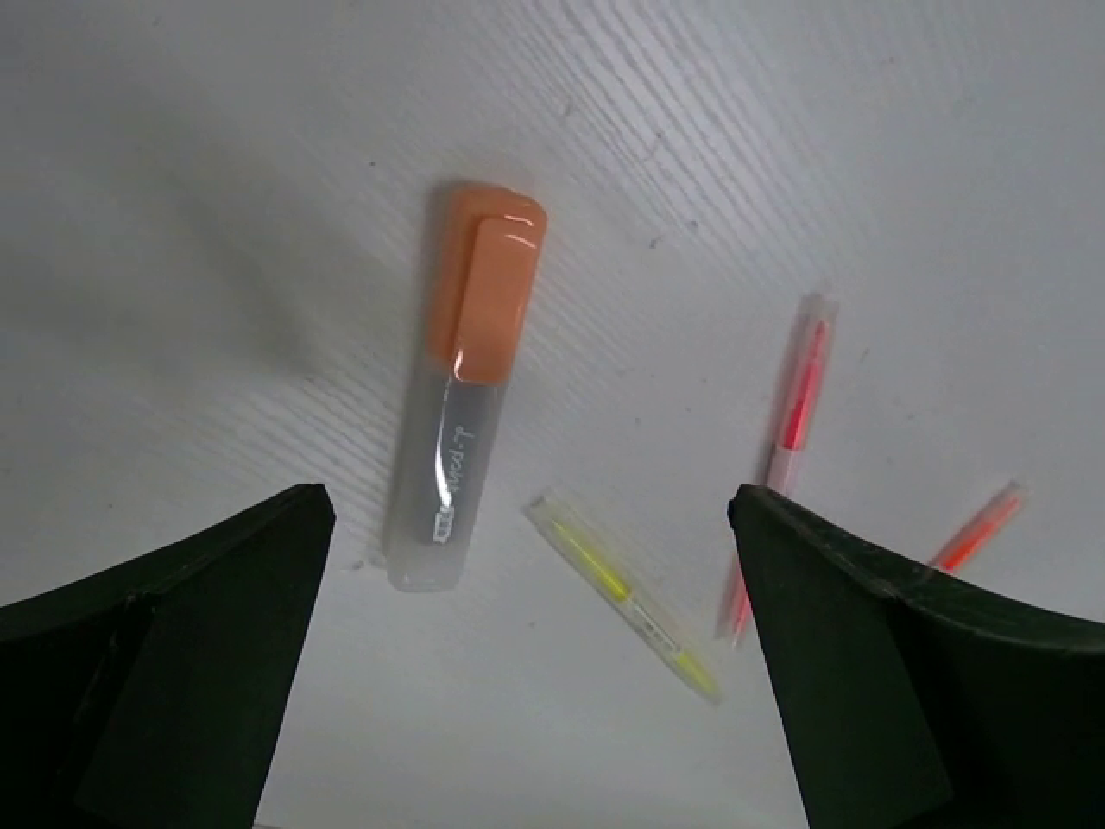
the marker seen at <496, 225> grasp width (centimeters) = 2.3
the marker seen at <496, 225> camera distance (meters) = 0.153
